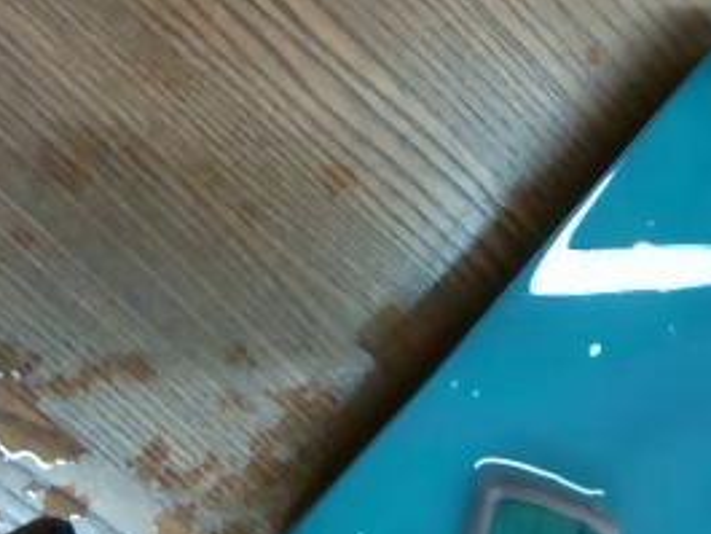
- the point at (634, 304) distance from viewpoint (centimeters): 30.4
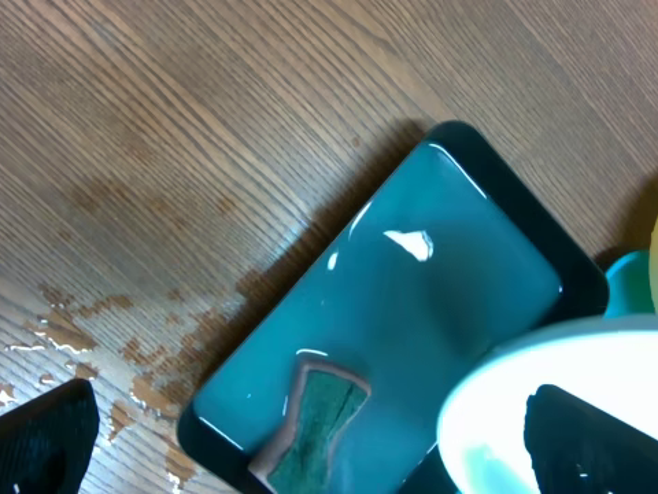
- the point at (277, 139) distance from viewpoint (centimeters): 29.6
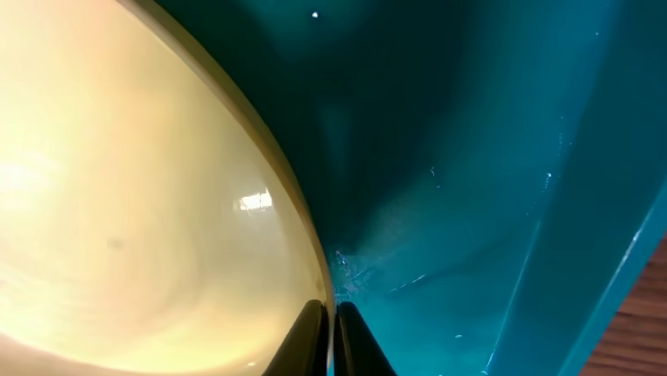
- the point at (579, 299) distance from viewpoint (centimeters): 9.8
